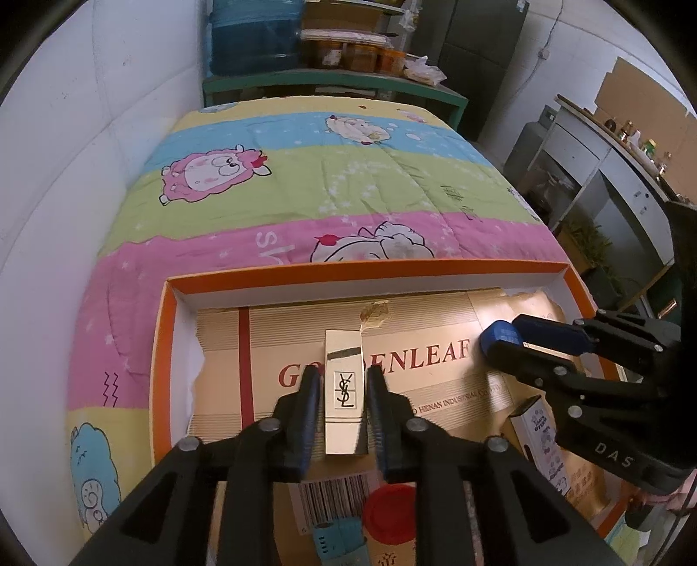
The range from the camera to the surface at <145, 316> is five inches.
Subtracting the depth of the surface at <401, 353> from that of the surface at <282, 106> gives eight inches.
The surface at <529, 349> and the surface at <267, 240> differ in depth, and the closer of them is the surface at <529, 349>.
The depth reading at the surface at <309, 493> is four inches.
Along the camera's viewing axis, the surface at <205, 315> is five inches out.
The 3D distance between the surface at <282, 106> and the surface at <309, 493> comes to nineteen inches.
